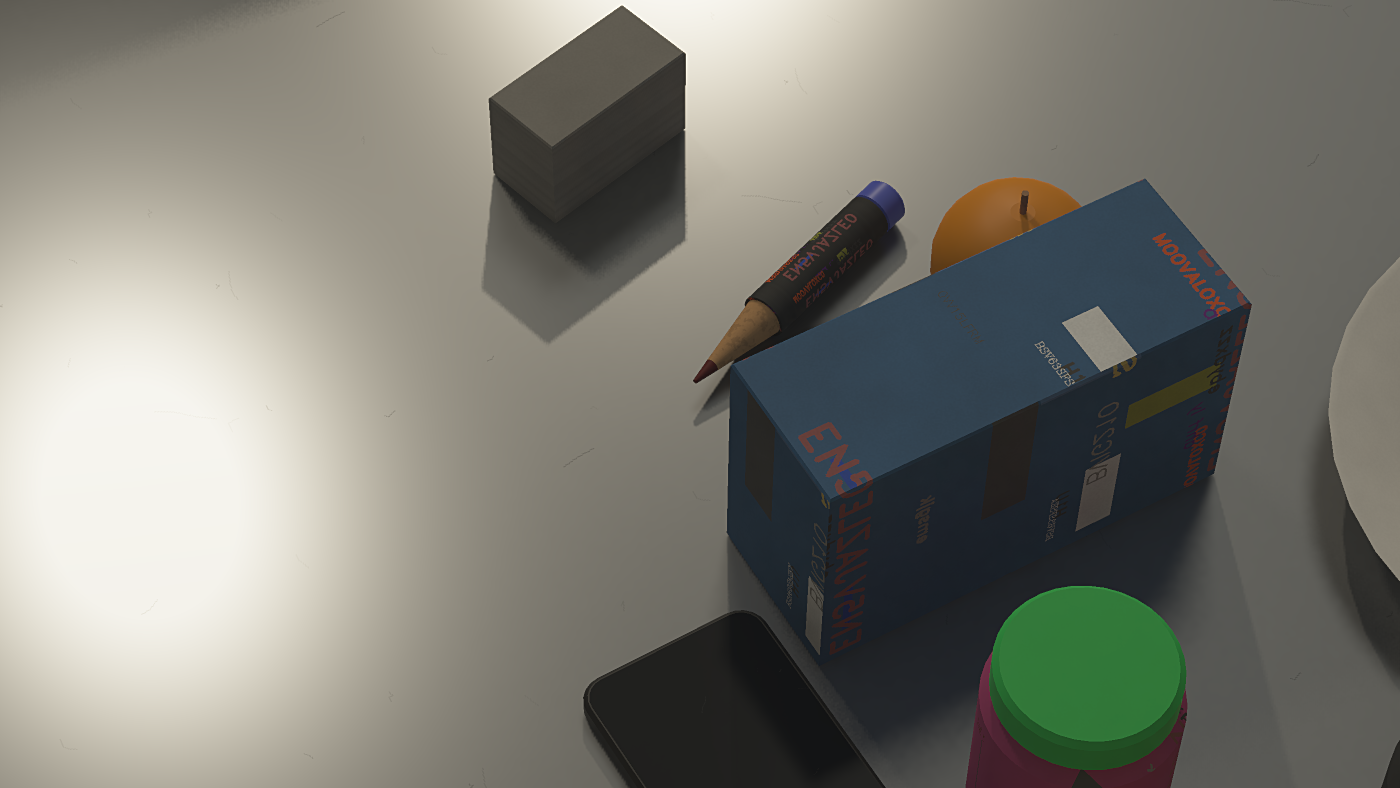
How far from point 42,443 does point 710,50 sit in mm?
297

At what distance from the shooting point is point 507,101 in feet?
3.934

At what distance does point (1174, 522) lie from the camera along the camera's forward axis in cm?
114.3

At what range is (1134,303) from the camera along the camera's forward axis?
107.7 centimetres

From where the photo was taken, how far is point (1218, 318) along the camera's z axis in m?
1.074

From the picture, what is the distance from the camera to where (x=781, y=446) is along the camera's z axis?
1050mm

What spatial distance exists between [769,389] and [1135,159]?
24.7 centimetres

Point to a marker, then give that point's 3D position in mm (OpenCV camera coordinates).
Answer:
[809, 272], at (39, -43, 1186)

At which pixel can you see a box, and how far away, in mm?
[981, 418], 1049 mm

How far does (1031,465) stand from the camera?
3.546ft

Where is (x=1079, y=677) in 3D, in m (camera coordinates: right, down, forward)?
(0.112, 0.083, 0.982)

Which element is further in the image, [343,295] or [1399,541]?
[343,295]

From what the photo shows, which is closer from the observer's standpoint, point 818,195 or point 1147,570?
point 1147,570

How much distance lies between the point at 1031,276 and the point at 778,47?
0.225m

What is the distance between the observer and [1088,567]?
113.1 cm

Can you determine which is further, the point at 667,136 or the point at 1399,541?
the point at 667,136

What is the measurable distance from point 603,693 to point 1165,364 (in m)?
0.211

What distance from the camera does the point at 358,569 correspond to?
3.705 ft

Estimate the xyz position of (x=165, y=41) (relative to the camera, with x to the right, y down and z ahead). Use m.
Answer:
(-0.204, -0.134, 1.273)
